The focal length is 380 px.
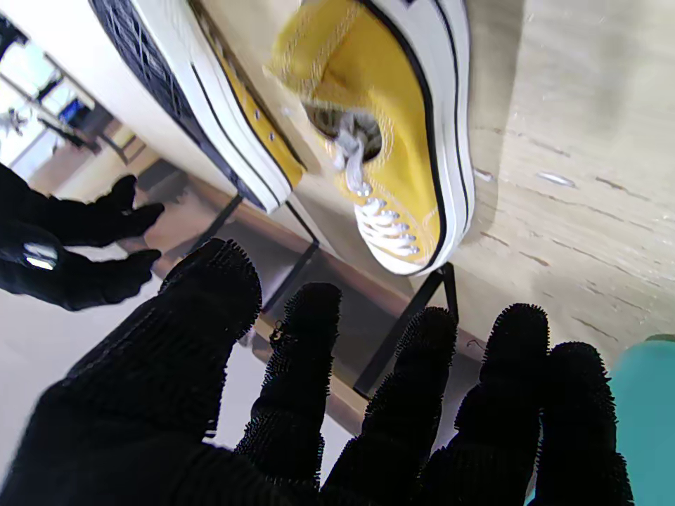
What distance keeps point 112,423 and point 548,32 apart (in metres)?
0.17

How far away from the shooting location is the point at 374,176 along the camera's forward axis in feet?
0.60

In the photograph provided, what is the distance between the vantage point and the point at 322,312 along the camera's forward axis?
12.1 cm

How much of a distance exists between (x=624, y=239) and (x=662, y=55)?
0.11m

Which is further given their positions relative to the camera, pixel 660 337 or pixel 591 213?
pixel 660 337

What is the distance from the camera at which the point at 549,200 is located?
0.672 feet

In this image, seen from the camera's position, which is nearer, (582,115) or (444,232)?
(582,115)

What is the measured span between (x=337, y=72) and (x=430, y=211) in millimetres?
104

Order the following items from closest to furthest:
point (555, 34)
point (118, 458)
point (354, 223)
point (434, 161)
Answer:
point (118, 458), point (555, 34), point (434, 161), point (354, 223)

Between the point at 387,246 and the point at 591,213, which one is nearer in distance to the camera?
the point at 591,213

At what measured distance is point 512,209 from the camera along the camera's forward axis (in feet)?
0.77

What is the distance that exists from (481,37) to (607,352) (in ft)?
0.95

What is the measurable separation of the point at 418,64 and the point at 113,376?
5.38 inches

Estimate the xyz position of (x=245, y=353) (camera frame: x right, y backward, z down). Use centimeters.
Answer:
(-15.3, -64.0, 16.8)

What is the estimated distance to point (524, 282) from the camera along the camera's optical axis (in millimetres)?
303

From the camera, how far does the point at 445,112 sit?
166 millimetres

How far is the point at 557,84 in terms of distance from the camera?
14.7 centimetres

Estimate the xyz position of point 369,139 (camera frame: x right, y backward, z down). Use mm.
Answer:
(14, -172, -50)

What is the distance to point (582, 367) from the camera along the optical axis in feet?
0.31

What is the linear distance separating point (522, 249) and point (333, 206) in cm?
24.1

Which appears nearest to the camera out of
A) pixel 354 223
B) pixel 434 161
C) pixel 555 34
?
pixel 555 34

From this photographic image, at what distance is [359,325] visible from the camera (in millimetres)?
614

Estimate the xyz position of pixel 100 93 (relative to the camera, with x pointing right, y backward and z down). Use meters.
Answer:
(-0.460, -0.776, -0.310)
